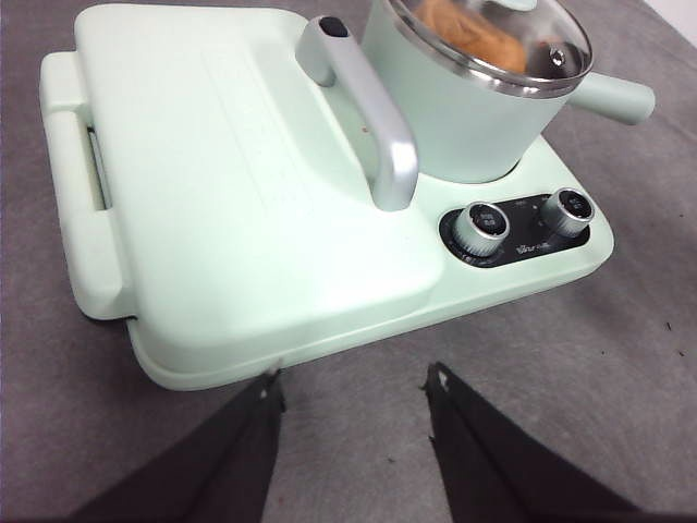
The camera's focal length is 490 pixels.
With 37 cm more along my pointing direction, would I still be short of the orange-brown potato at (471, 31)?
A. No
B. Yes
A. No
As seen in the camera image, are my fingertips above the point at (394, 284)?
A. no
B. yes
A. no
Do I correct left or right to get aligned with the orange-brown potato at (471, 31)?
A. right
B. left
A. right
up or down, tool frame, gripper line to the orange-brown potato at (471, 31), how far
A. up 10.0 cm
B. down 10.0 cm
A. up 10.0 cm
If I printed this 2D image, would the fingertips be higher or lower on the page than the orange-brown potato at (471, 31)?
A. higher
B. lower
B. lower
